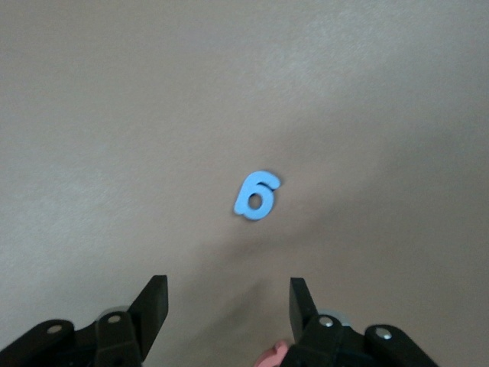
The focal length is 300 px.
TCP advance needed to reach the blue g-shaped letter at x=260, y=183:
41 mm
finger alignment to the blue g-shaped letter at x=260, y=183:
20 mm to the right; 61 mm up
